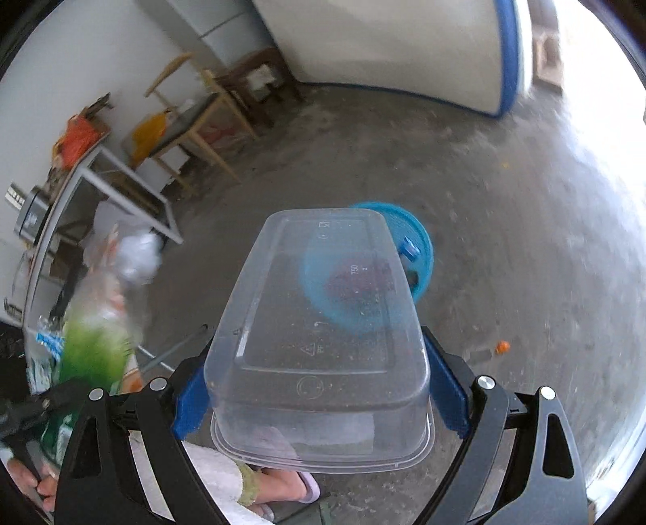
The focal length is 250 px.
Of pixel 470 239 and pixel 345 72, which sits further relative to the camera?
pixel 345 72

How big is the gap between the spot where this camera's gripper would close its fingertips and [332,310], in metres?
0.030

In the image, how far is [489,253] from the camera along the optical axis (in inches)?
21.21

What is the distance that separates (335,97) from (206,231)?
101.0 centimetres

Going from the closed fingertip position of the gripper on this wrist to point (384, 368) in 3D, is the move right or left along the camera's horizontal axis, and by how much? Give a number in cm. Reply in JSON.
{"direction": "right", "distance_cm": 2.3}

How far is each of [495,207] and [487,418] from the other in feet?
2.390

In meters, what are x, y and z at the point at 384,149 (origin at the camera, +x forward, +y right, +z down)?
(0.843, 0.246, -0.443)

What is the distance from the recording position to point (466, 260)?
561 millimetres

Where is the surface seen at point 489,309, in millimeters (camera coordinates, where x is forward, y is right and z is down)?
(487, 404, 102)

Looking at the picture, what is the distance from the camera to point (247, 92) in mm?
1055

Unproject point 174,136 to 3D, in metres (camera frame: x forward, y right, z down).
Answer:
(0.891, -0.675, -0.606)

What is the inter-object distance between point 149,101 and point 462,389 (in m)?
2.534

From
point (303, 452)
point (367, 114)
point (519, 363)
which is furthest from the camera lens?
point (367, 114)

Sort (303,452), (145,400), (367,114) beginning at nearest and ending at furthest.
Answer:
1. (145,400)
2. (303,452)
3. (367,114)

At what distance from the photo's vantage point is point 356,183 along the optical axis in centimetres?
82.6

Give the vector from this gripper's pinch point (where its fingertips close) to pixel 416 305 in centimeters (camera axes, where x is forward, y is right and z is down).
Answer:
(44.6, 23.7, 5.8)

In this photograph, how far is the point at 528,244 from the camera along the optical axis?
19.34 inches

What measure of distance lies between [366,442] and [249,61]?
1.485 meters

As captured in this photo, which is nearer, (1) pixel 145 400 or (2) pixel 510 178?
(1) pixel 145 400

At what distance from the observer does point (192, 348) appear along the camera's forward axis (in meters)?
0.827

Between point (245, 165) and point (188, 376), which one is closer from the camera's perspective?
point (188, 376)

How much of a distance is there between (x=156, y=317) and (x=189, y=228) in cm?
50.5

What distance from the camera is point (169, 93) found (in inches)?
58.58

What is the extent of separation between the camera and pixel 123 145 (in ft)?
4.901

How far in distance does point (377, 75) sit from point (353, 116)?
0.293 m

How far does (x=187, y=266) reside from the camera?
1066 millimetres

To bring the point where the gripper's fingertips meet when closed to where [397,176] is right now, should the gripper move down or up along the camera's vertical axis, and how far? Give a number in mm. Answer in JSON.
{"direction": "up", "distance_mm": 340}
